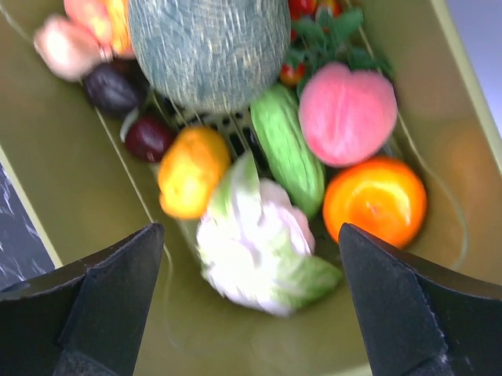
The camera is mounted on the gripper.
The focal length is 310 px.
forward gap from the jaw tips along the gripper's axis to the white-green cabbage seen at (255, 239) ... 5 cm.
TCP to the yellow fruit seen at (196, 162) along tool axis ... 12 cm.
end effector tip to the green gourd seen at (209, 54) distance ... 12 cm.
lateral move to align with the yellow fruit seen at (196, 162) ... 5 cm to the left.
